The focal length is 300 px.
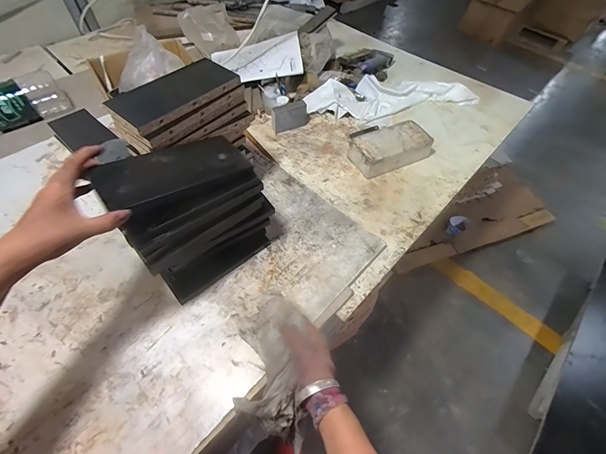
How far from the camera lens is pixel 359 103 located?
935 millimetres

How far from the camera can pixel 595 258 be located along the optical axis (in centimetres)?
169.8

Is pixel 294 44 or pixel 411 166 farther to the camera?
pixel 294 44

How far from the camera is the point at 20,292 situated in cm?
55.5

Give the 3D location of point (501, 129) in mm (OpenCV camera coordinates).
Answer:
(616, -303, 929)

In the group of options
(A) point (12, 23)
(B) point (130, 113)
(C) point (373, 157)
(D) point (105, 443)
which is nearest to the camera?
(D) point (105, 443)

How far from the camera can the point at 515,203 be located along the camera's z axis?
1771 mm

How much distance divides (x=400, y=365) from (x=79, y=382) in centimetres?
127.2

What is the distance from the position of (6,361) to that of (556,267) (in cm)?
226.4

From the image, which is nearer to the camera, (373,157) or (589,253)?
(373,157)

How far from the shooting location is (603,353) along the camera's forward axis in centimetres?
131.6

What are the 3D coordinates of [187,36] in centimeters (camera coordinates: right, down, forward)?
(-41.3, -68.2, 106.8)

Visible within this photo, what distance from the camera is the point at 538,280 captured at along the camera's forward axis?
156.7 cm

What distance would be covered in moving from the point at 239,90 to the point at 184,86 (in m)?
0.104

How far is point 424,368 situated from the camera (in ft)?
4.448

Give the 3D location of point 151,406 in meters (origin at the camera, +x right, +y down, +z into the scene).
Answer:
(-0.233, 0.276, 0.459)

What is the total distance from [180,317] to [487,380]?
1.353 m

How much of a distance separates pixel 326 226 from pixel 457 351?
1.142 meters

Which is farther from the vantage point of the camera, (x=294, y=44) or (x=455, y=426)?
(x=455, y=426)

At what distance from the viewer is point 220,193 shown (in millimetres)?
445

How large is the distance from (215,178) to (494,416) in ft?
4.729

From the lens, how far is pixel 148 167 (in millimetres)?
417

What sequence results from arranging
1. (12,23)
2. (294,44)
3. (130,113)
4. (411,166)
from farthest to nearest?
(12,23) → (294,44) → (411,166) → (130,113)
